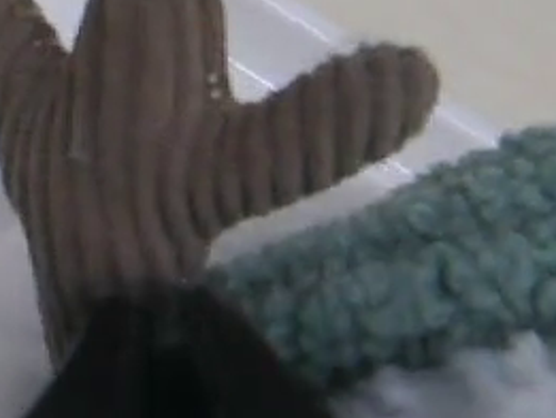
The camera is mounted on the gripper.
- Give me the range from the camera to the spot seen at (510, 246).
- 132 mm.
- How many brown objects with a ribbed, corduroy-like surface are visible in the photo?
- One object.
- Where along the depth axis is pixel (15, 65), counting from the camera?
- 125 mm.
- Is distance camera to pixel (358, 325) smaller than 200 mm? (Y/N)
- Y.
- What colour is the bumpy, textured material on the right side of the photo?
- The bumpy material is a bluish green.
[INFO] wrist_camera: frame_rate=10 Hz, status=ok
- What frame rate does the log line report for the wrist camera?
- The log line reports a frame rate of 10 Hz.
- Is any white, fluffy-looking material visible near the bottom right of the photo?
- Yes, it is.
